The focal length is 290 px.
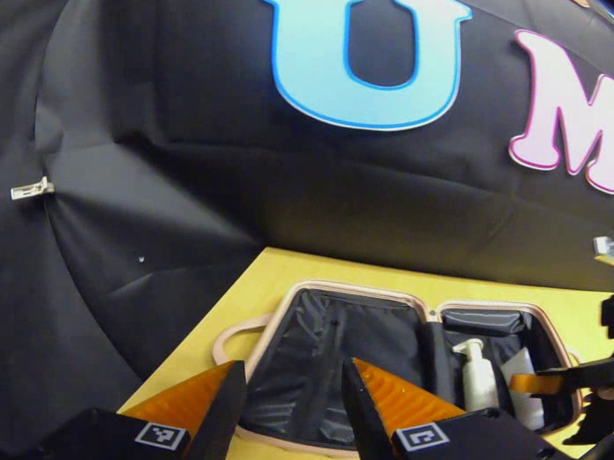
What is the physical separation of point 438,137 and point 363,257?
1.135 feet

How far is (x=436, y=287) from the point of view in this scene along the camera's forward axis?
0.576 meters

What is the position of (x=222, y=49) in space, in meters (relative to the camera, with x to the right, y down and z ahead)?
(-0.129, -0.319, 0.345)

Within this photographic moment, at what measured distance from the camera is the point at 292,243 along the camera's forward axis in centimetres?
64.6

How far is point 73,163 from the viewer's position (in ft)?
1.263

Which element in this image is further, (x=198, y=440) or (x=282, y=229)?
(x=282, y=229)

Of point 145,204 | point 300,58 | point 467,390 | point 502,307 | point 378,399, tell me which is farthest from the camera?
point 145,204

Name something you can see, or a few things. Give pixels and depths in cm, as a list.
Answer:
- suitcase (340, 293): 47.3 cm
- bottle (477, 375): 28.2 cm

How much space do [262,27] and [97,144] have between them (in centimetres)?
38.2

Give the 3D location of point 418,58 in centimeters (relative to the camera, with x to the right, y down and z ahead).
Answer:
(15.8, -27.6, 31.1)

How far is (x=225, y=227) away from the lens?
62.6 centimetres

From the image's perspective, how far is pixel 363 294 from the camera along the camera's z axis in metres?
0.468

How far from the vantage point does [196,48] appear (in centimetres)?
34.7

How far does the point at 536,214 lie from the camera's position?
1.359ft

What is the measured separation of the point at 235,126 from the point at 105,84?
0.302m

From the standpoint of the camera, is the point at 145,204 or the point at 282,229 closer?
the point at 145,204

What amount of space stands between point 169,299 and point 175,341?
11.6 cm

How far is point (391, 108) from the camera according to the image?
1.195 ft
